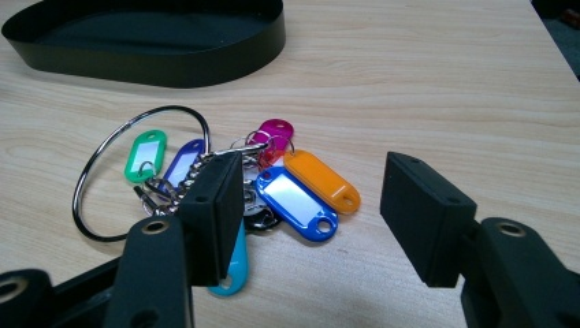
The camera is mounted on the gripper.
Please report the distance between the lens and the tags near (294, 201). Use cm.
Somewhere near 14.8 cm.

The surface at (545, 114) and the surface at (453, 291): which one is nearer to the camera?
The surface at (453, 291) is closer.

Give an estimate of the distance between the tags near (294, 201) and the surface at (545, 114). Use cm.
Roughly 17.7 cm.

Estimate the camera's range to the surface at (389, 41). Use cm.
27.3 cm from the camera.

